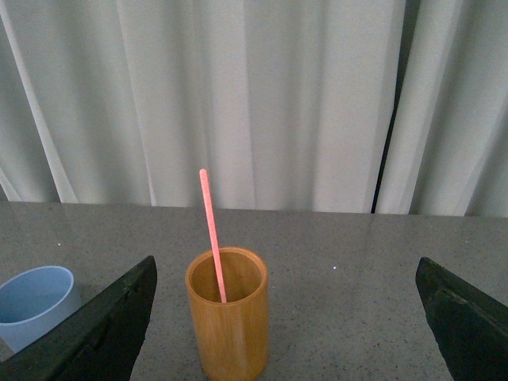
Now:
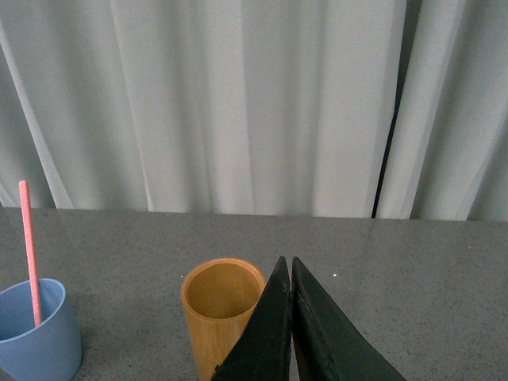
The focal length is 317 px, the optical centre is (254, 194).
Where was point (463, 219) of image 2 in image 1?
[461, 214]
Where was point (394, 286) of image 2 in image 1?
[393, 279]
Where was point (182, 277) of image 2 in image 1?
[185, 268]
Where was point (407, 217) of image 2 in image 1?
[406, 213]
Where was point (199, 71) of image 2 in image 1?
[202, 67]
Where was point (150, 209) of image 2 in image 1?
[153, 203]
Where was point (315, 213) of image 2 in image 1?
[315, 208]
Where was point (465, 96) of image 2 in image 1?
[463, 93]
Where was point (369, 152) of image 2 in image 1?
[369, 147]
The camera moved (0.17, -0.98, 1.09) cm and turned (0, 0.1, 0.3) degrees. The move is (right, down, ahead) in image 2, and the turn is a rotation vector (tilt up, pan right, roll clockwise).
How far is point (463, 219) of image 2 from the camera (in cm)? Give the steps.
Same point in image 1: (461, 214)
Lens distortion: small
Corrected for the turn = (461, 214) rotated by (0, -0.1, -0.3) degrees = (460, 213)
Shift in y = 213 - 219 = -6 px, too small to triangulate
Estimated depth ≈ 61.7 cm
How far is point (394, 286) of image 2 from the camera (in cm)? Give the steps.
Same point in image 1: (393, 279)
Lens distortion: small
Corrected for the turn = (393, 279) rotated by (0, -0.1, -0.3) degrees = (393, 278)
Shift in y = 278 - 286 = -8 px, too small to triangulate
Estimated depth ≈ 46.6 cm
